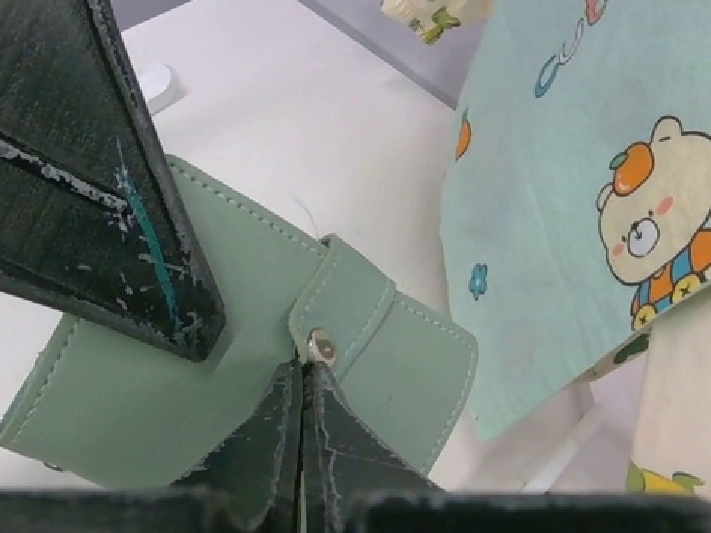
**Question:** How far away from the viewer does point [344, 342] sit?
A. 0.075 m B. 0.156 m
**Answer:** B. 0.156 m

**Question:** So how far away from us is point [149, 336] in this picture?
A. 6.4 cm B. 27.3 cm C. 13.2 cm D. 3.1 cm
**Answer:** C. 13.2 cm

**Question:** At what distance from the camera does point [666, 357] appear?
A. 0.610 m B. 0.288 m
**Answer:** B. 0.288 m

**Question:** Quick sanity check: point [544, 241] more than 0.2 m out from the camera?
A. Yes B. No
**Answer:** A. Yes

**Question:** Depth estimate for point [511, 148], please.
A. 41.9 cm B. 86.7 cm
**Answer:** A. 41.9 cm

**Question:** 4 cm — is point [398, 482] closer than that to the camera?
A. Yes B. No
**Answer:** B. No

